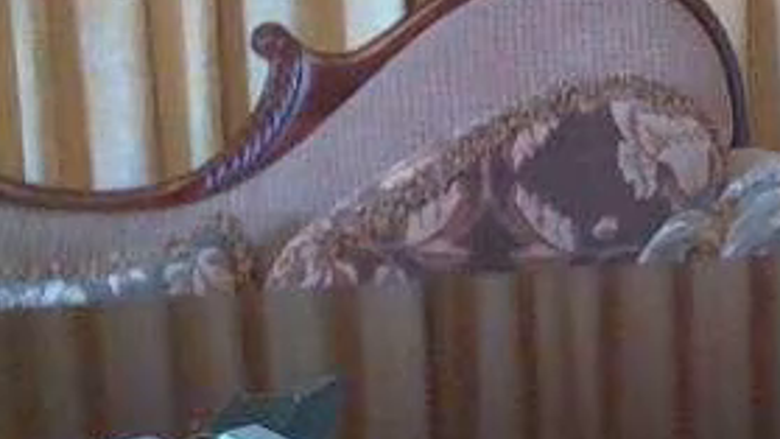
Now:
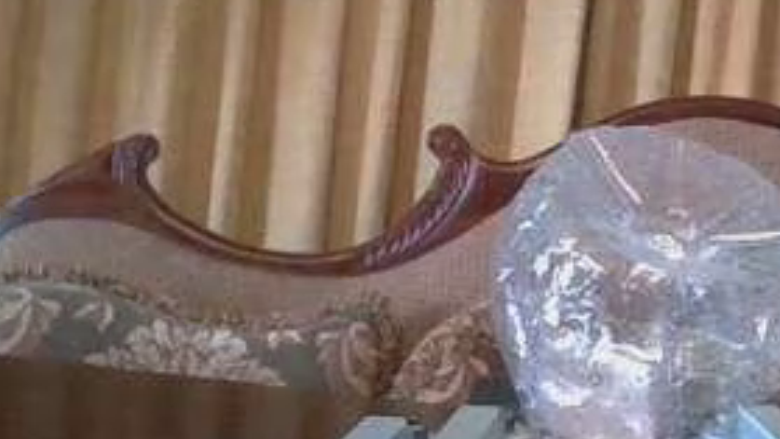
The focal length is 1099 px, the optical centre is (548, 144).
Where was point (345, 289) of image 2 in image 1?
[188, 217]
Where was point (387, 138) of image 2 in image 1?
[209, 52]
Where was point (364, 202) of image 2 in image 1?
[196, 123]
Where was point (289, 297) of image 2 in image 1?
[126, 236]
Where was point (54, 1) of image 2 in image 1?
out of view
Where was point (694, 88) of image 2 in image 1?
out of view
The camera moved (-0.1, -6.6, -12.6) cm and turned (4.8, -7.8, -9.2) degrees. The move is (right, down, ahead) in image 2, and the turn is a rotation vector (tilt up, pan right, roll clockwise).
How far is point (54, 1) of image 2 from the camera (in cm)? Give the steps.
Same point in image 1: out of view, so can't triangulate
Depth by eye ≈ 249.9 cm
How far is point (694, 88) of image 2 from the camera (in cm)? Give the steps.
Same point in image 1: out of view, so can't triangulate
Depth by eye ≈ 259.2 cm
